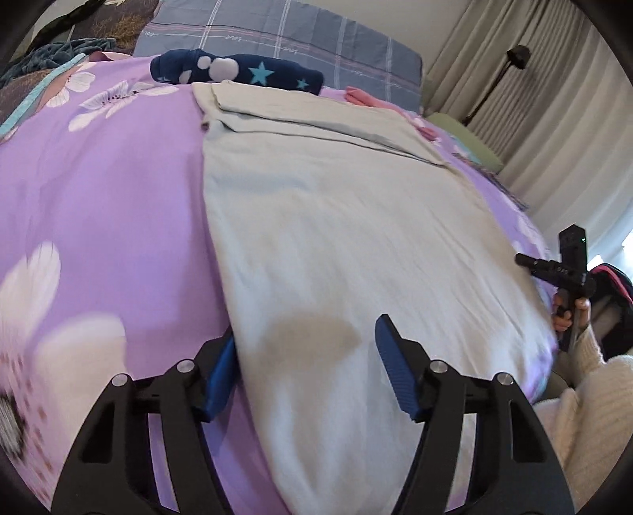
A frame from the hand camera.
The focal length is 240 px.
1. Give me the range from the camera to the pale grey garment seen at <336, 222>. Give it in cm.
18 cm
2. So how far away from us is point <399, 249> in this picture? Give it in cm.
19 cm
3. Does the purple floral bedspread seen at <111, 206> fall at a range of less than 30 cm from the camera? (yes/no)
yes
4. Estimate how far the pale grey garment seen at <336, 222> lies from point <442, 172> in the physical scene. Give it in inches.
12 in
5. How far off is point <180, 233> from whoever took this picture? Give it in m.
0.14 m
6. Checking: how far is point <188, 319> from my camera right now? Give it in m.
0.11 m
